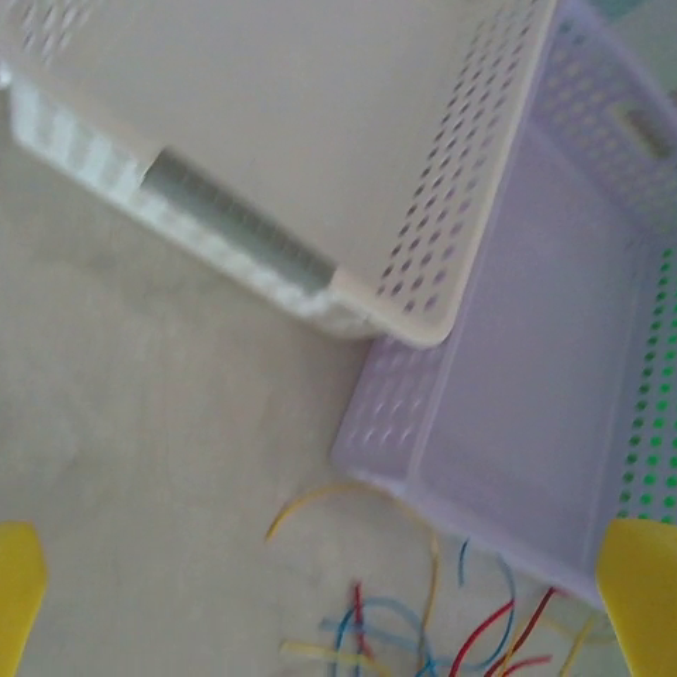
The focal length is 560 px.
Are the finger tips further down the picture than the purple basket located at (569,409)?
Yep.

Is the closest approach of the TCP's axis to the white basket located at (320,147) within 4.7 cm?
Yep.

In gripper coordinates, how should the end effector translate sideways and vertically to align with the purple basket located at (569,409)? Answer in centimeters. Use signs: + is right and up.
[19.1, -15.6]

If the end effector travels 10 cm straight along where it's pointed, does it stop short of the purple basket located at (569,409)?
Yep.

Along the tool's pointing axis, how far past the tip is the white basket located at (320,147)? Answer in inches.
10.8

